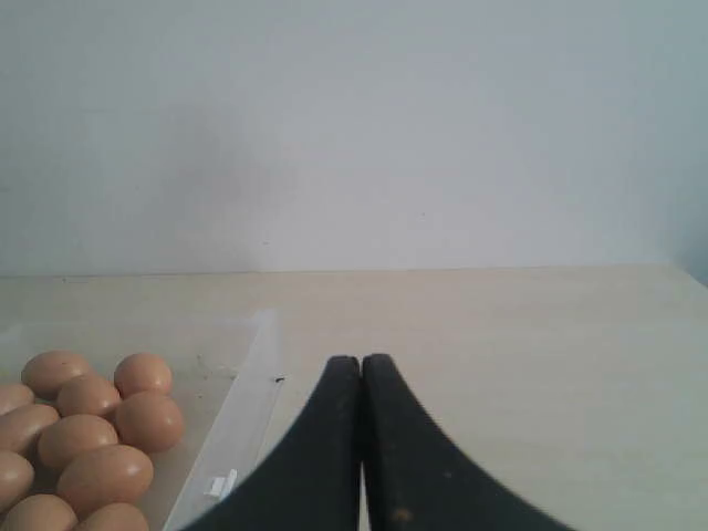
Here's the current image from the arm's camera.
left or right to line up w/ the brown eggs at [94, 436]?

left

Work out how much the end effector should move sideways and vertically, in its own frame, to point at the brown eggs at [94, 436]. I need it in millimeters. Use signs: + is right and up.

-180, -189

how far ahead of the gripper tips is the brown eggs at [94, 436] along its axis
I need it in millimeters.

217

